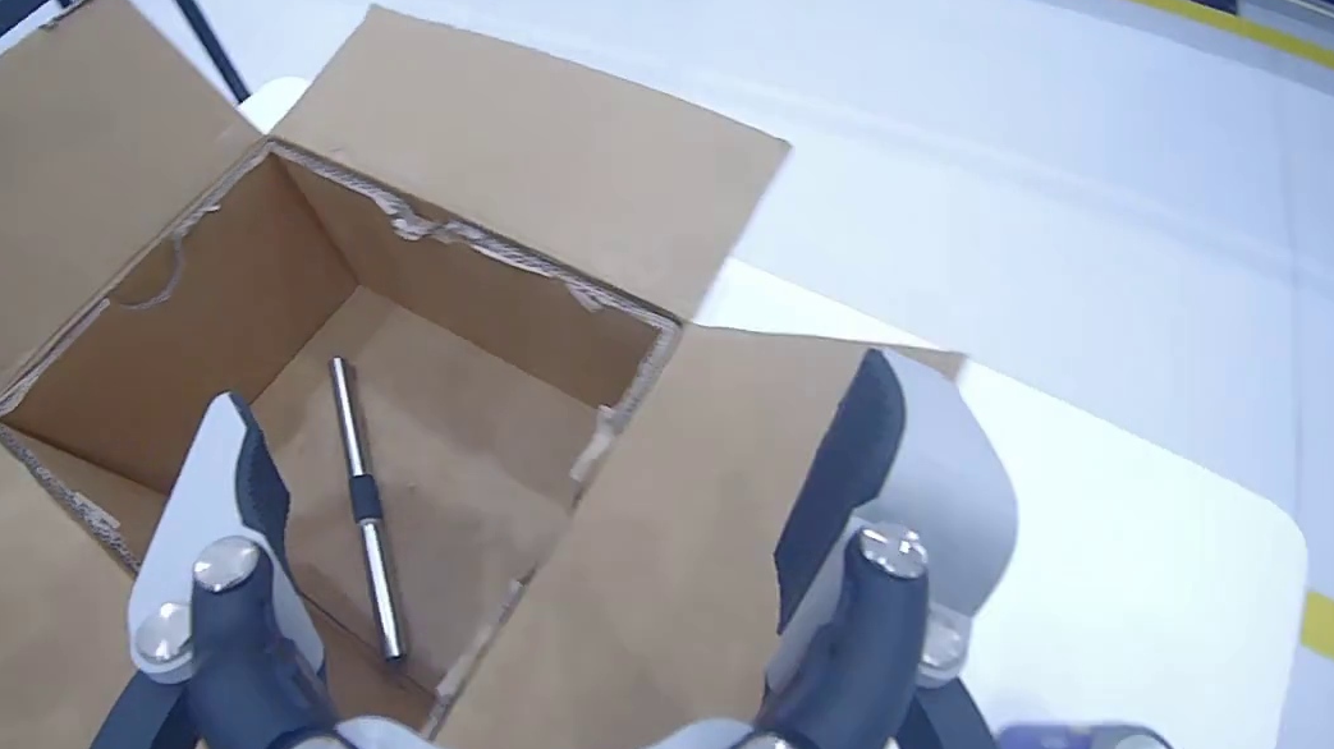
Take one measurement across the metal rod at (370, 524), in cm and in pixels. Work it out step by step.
Actual span ≈ 21.7 cm
Endpoints: (336, 357), (398, 660)
Span in the image = sqrt((398 - 336)^2 + (660 - 357)^2) = 309 px
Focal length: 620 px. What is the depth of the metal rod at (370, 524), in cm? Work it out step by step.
Distance = focal length * actual span / span in the image = 620 * 21.7 / 309 = 43.5 cm
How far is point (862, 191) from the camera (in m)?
1.370
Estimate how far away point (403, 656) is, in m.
0.373
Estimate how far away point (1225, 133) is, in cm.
136.5
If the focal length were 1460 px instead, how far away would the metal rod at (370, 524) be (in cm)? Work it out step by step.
Distance = focal length * actual span / span in the image = 1460 * 21.7 / 309 = 102.5 cm
